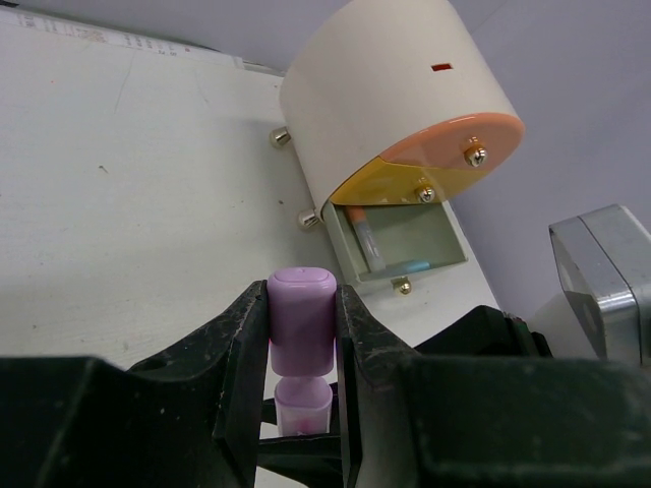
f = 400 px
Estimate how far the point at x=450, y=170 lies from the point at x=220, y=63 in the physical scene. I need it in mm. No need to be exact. About 351 mm
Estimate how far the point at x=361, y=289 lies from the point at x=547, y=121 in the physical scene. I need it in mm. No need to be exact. About 453 mm
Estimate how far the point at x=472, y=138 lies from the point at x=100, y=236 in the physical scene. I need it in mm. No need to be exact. About 366 mm
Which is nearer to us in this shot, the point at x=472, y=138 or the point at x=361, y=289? The point at x=472, y=138
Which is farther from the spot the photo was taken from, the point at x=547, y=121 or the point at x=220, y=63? The point at x=547, y=121
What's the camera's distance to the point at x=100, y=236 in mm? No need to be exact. About 367 mm
